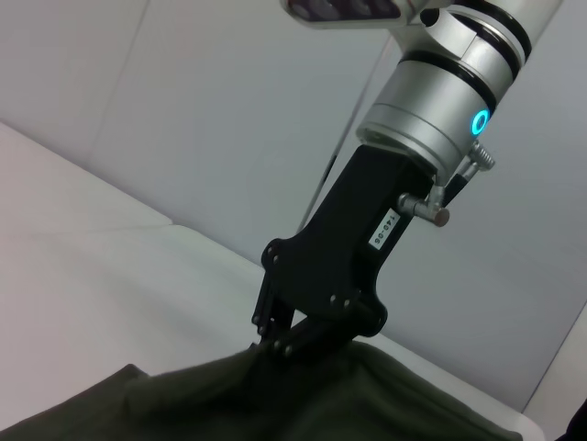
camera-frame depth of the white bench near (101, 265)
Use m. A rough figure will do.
0.58 metres
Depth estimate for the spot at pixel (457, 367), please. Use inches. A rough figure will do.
30 inches
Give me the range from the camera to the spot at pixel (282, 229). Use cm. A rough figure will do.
83 centimetres
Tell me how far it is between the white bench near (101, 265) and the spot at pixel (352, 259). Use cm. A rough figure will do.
35 centimetres
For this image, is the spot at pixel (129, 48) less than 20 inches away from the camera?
no
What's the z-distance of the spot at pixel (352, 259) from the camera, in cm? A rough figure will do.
32 centimetres
